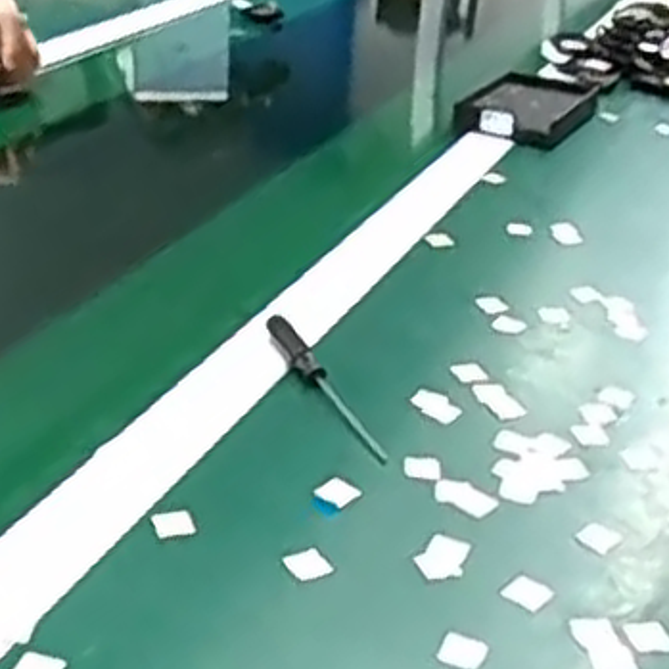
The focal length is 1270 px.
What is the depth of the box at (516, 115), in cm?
111.7
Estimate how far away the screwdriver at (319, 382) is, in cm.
64.8
